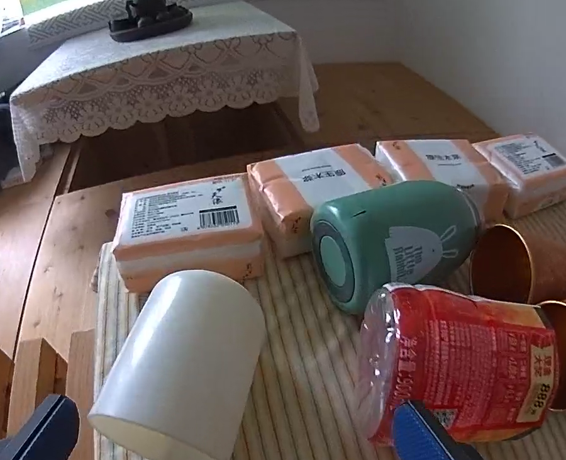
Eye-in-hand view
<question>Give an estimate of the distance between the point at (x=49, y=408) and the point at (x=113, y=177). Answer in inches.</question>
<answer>40.8 in</answer>
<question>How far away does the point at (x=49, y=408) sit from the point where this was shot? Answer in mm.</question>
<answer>80 mm</answer>
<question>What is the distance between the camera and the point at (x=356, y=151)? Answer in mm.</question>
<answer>349 mm</answer>
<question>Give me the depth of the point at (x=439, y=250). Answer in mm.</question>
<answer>236 mm</answer>
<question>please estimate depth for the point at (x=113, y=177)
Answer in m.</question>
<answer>1.011 m</answer>
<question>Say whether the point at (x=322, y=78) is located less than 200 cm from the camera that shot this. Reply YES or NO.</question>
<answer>YES</answer>
